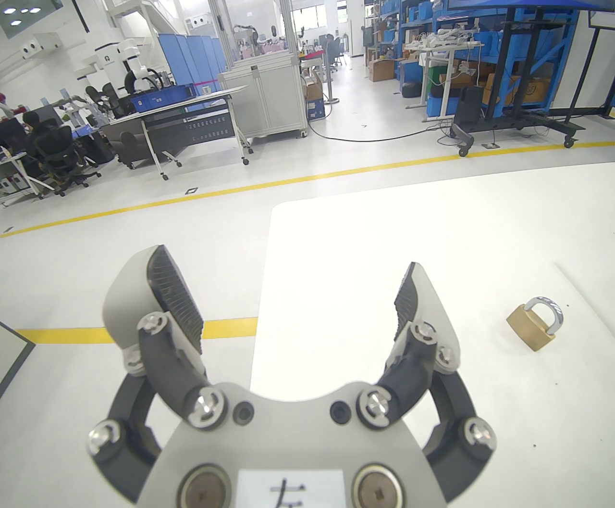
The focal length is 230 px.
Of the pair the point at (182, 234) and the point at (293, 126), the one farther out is the point at (293, 126).
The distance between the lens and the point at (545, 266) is one foot.
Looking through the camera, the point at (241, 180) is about eight feet away.
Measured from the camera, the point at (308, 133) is ten feet away.
